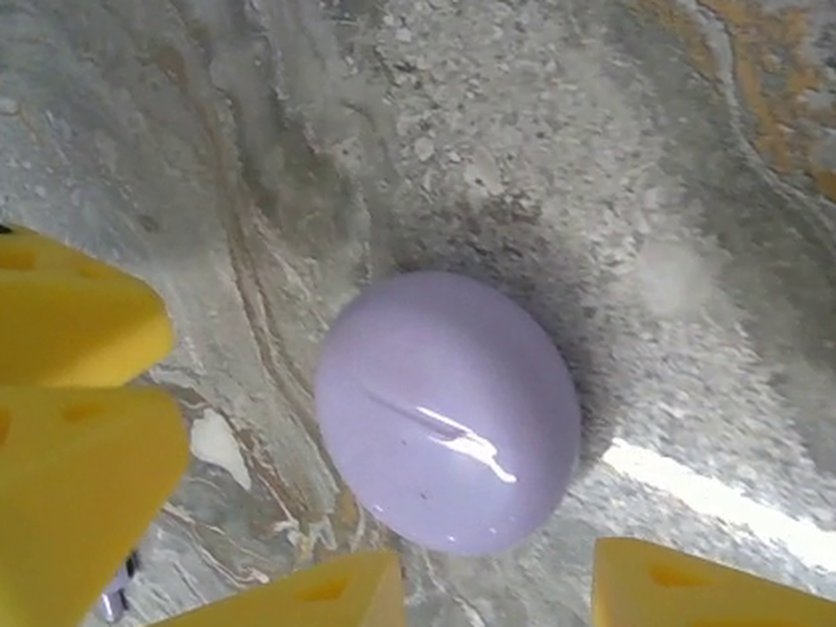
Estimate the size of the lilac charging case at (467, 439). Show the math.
Physical size: about 4.7 cm
Edges: (363, 294), (533, 529)
Apparent size = sqrt((533 - 363)^2 + (529 - 294)^2) = 290 px
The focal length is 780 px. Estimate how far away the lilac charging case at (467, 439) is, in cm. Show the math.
Depth = focal length * physical size / apparent size = 780 * 4.7 / 290 = 12.6 cm
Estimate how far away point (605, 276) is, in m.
0.12
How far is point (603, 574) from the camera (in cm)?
8.4
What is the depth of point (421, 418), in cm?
12.3
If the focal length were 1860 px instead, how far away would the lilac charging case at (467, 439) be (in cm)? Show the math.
Depth = focal length * physical size / apparent size = 1860 * 4.7 / 290 = 30.1 cm
